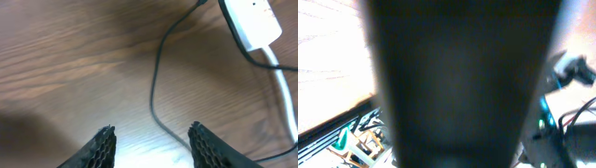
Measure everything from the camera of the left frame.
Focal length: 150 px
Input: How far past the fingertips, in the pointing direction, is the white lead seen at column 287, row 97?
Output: About 16.0 centimetres.
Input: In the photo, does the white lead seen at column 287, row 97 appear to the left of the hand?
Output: No.
